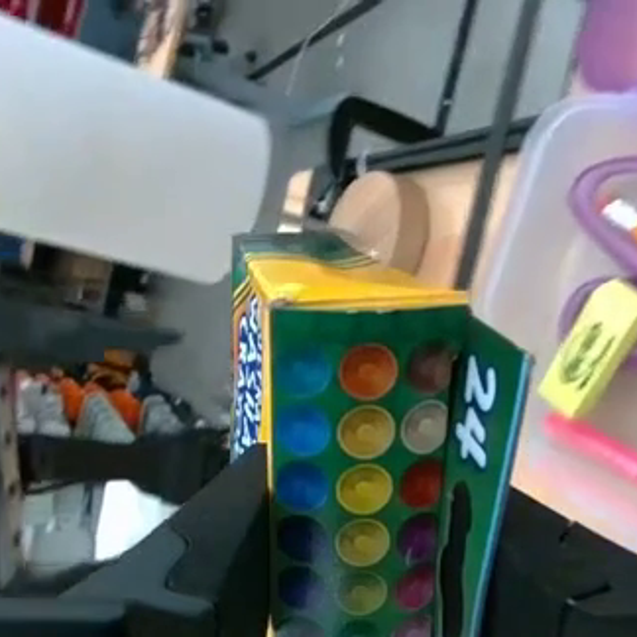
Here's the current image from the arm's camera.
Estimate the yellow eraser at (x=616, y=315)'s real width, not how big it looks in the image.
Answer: 2.0 cm.
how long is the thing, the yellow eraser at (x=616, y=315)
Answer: 5.0 cm.
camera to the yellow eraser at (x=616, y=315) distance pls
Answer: 21.5 cm.
